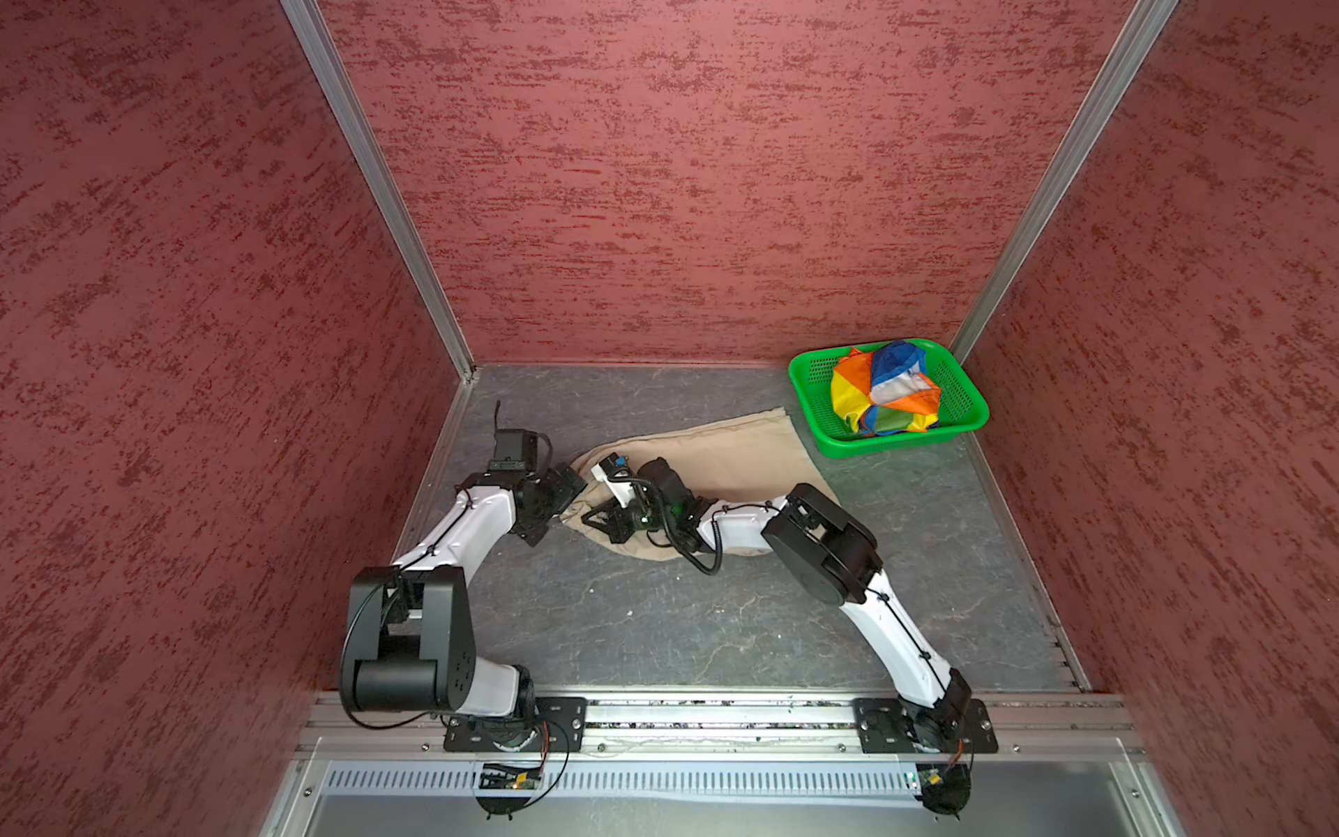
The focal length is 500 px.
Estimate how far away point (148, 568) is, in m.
0.53
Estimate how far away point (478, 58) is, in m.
0.77
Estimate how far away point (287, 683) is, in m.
0.71
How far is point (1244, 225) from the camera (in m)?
0.62
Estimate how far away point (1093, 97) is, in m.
0.81
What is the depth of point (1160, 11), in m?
0.71
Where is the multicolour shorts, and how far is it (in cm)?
(889, 389), 101.5 cm
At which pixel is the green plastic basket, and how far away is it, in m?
(901, 396), 0.982 m
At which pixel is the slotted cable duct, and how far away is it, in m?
(341, 777), 0.712 m
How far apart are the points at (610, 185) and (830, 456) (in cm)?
68.6
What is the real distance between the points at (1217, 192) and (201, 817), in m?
1.46
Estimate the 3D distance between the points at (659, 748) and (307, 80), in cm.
112.4
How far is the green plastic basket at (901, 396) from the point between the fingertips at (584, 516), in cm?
65.0
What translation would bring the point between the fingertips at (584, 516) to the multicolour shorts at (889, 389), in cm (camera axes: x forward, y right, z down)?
7.7, 59.9, -24.0
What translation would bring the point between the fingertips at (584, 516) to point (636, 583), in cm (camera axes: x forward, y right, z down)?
-4.2, 10.1, 11.1
